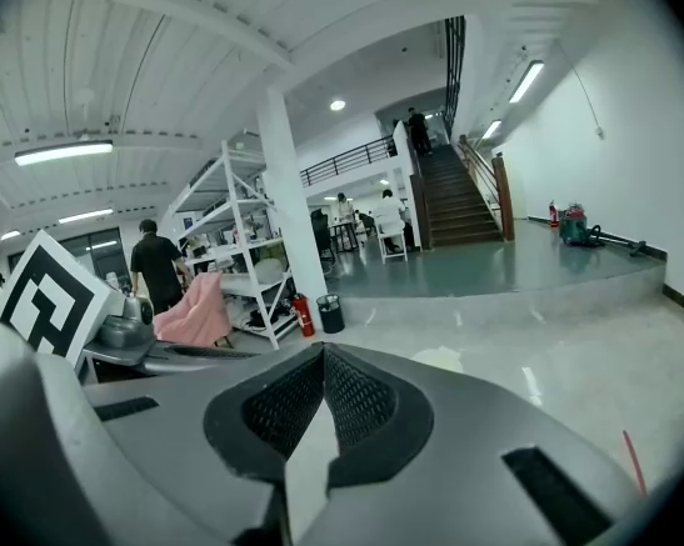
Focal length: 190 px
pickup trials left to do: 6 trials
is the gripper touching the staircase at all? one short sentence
No, the gripper isn't touching the staircase.
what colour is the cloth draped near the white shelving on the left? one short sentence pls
The cloth is pink.
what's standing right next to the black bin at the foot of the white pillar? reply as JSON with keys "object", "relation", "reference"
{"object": "red fire extinguisher", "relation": "next to", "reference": "black bin"}
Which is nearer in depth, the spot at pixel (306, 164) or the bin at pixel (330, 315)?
the bin at pixel (330, 315)
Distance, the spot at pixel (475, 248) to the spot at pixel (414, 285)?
148cm
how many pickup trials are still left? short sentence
There are 6 trials left.
